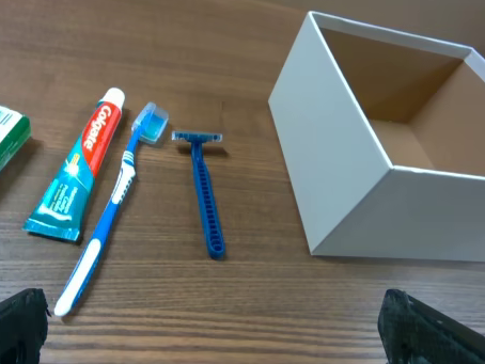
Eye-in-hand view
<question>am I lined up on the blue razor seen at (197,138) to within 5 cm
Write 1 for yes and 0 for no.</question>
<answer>1</answer>
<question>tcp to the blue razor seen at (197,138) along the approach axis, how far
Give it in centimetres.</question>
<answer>21.0</answer>
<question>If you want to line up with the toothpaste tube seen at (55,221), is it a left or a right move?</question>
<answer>left</answer>
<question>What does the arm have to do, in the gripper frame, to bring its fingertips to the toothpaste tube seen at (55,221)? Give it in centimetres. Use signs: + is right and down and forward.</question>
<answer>-10.3, 4.7, 11.7</answer>
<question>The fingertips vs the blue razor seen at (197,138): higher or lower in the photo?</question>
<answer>lower</answer>
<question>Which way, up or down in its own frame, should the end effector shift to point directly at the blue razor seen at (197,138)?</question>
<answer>down</answer>
